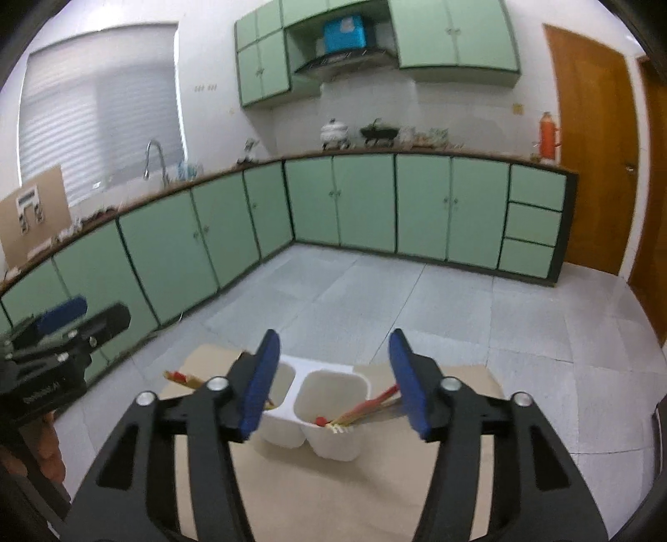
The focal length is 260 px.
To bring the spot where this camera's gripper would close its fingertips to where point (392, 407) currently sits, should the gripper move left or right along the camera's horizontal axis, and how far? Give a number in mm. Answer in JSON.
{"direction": "right", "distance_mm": 37}

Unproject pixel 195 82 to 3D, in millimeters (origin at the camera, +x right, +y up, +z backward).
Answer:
(-1184, 1607, -1460)

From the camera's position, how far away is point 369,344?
44.36 inches

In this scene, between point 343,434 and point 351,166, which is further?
point 351,166

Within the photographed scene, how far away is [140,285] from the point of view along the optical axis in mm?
1121

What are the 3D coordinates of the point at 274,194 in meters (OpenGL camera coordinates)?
(-0.481, 0.617, -1.928)

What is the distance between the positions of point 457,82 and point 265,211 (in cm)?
181.6

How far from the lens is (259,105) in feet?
6.56

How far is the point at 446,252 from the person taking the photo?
1.59m

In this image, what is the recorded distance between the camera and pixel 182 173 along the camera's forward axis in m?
1.64

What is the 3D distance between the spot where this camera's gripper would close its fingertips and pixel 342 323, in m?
1.18

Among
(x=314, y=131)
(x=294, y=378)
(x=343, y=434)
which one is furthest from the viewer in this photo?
(x=314, y=131)

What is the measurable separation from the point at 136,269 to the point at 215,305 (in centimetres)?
57.9

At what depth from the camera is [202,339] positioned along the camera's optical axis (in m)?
1.23

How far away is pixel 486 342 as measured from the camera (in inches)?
39.90

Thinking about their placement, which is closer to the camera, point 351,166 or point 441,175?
point 441,175

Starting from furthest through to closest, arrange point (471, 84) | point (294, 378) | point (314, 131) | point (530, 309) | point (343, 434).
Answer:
1. point (314, 131)
2. point (471, 84)
3. point (530, 309)
4. point (294, 378)
5. point (343, 434)

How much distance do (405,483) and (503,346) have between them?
102.7 centimetres

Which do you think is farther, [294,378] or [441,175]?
[441,175]

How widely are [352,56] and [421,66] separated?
19.03 inches

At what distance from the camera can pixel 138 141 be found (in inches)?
49.49

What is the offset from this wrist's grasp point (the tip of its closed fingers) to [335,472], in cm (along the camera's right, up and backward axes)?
(-0.1, -21.4, -12.0)

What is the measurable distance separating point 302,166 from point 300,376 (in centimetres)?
184.9

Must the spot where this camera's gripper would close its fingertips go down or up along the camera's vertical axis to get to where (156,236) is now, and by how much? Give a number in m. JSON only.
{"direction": "up", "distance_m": 0.239}

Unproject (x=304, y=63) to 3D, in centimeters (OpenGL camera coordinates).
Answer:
(-26.8, 181.0, -164.8)

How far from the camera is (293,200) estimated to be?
2.05m

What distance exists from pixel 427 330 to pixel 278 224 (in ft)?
4.69
